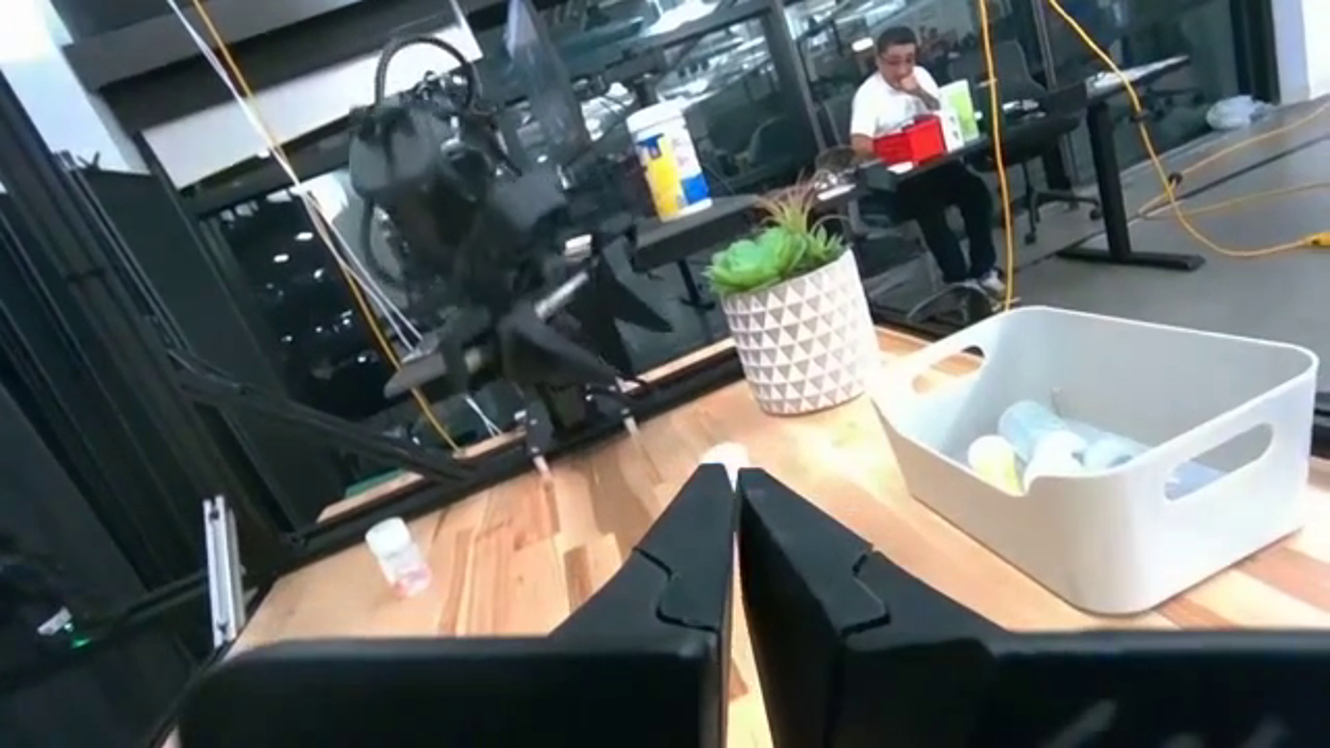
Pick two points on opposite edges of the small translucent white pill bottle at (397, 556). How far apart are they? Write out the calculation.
Real size ≈ 7.3 cm
Edge pixels: (380, 522), (418, 594)
Size in pixels = √((418 − 380)² + (594 − 522)²) = 81 px
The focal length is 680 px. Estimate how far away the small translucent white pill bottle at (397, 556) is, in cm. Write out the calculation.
Distance from the camera = focal length × real size ÷ size in pixels = 680 × 7.3 ÷ 81 = 61.3 cm
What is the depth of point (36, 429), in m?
2.14
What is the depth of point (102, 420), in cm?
229.7
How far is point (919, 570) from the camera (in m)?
0.38
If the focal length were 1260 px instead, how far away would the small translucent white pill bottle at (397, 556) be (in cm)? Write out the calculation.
Distance from the camera = focal length × real size ÷ size in pixels = 1260 × 7.3 ÷ 81 = 113.6 cm
